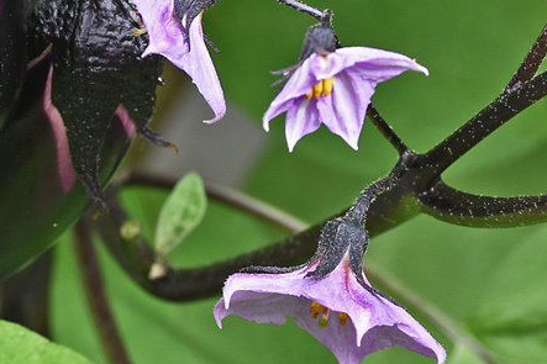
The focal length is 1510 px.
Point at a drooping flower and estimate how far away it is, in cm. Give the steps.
Pixel: (331, 301)
Endpoints: (230, 277), (445, 351)
Span in pixels = sqrt((445 - 230)^2 + (351 - 277)^2) = 227 px
Physical span: about 4.4 cm
Distance = focal length * physical span / span in pixels = 1510 * 4.4 / 227 = 29.3 cm
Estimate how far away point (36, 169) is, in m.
0.333
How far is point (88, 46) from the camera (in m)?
0.303
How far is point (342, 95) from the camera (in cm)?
28.5
